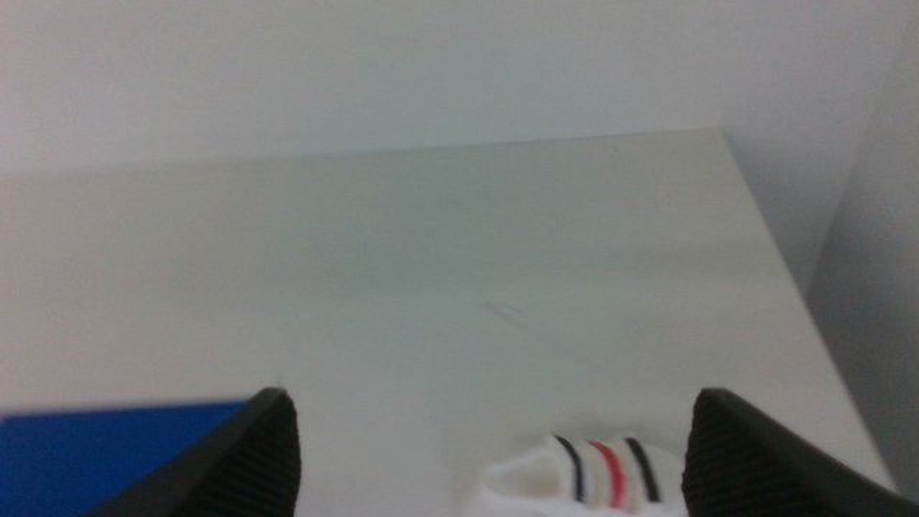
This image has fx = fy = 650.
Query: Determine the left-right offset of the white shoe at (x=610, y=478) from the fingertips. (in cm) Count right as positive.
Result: 8.2
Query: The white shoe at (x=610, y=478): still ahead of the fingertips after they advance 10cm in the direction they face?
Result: yes
